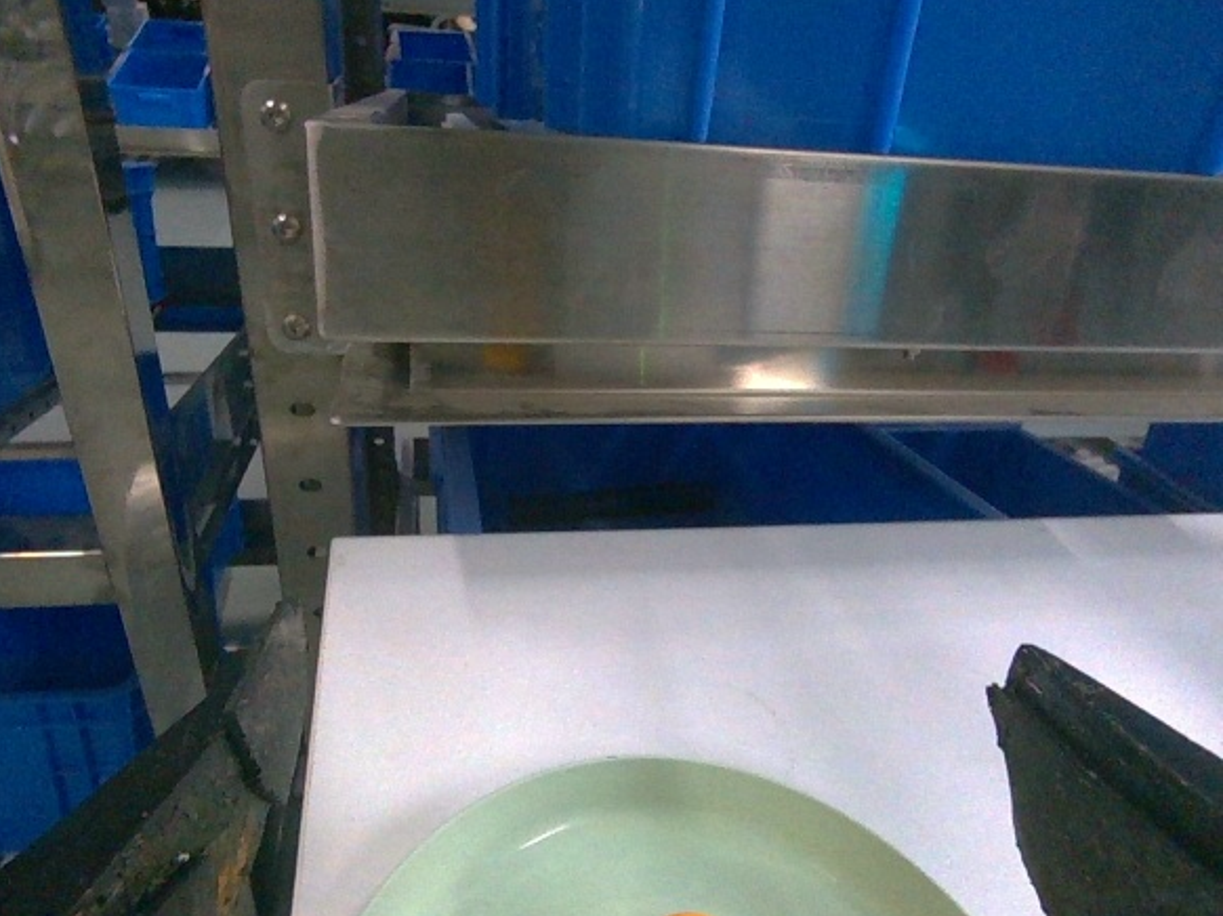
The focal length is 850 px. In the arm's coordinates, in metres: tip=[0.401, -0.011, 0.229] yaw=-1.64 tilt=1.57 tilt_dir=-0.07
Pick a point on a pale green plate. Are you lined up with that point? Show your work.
Pale green plate: at (566, 860)
Where the gripper would land if it went straight down: below the image
Error right in the image ≈ 0.001 m
Error up in the image ≈ 0.086 m
Image right, in the arm's axes = (cos(yaw), sin(yaw)) = (cos(-1.64), sin(-1.64)) = (-0.069, -0.998)
Image up, in the arm's axes = (-sin(yaw), cos(yaw)) = (0.998, -0.069)
Move = error right × image right + error up × image up = 0.001 × (-0.069, -0.998) + 0.086 × (0.998, -0.069) = (0.086, -0.007) m
Target = tip + move = (0.401, -0.011) + (0.086, -0.007) = (0.487, -0.018) m
Length of the move = √(0.086² + (-0.007)²) = 0.086 m
Lined up (within 0.02 m)? 0.086 ≥ 0.02, so no
